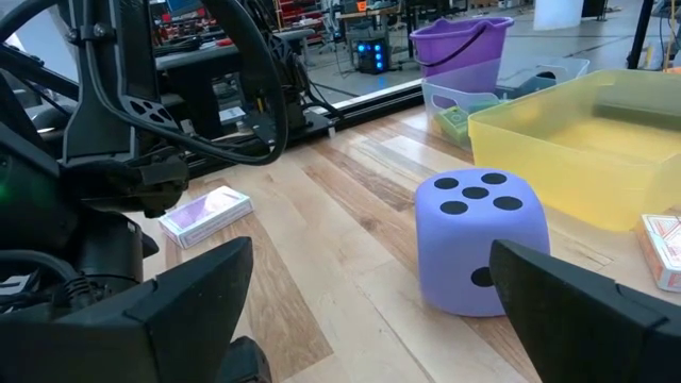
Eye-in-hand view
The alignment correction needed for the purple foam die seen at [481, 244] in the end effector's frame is 7.3 centimetres right and 4.6 centimetres down.
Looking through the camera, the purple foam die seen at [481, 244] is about 20.6 centimetres away.
